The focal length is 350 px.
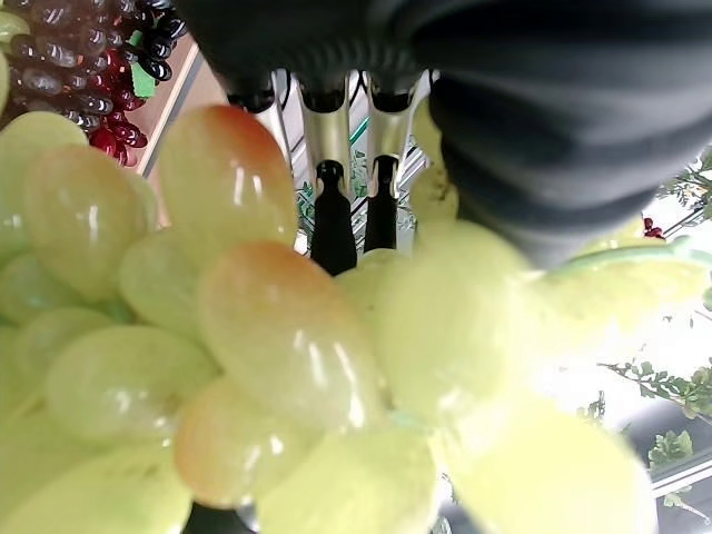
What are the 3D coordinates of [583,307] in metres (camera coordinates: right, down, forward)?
(0.048, 0.004, 0.075)

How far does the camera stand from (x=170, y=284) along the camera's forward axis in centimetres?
6.8

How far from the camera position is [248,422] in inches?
2.42

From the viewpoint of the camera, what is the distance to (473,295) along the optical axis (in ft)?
0.206

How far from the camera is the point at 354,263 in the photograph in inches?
4.43

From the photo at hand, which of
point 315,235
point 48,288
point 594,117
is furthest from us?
point 315,235

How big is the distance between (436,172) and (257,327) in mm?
49

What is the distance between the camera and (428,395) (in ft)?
0.206

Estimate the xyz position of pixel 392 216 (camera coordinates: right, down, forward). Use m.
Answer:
(0.010, -0.025, 0.123)

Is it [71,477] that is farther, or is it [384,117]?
[384,117]

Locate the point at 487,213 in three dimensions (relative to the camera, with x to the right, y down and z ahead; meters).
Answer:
(0.023, -0.014, 0.064)

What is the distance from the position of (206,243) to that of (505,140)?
0.185 feet

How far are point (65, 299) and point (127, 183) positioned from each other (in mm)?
29

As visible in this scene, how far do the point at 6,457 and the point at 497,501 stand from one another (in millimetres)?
88

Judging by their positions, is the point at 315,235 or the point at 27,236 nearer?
the point at 27,236

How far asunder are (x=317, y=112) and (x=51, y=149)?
0.072 meters

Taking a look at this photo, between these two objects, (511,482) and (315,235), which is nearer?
(511,482)

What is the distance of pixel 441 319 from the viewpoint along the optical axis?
0.207 ft

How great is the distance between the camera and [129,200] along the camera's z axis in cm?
7.7

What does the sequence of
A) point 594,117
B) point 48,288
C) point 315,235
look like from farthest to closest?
point 315,235 → point 48,288 → point 594,117

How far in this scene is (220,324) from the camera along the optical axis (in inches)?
2.47

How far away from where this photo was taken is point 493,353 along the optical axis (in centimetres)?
6.3
